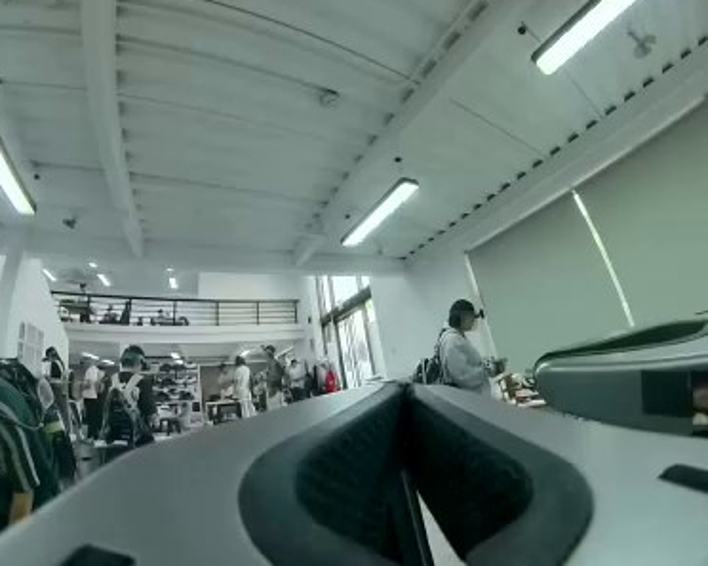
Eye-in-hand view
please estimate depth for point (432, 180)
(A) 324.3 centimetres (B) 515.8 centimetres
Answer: A
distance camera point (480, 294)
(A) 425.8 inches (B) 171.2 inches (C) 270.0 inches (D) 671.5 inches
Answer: B
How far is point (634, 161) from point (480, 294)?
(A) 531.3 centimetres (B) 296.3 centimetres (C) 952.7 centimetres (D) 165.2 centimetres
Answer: B
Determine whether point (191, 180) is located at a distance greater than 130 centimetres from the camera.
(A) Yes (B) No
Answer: A
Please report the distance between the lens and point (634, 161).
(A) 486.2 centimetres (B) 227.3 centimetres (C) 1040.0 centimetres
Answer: B
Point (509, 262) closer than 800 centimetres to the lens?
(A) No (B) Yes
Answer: B
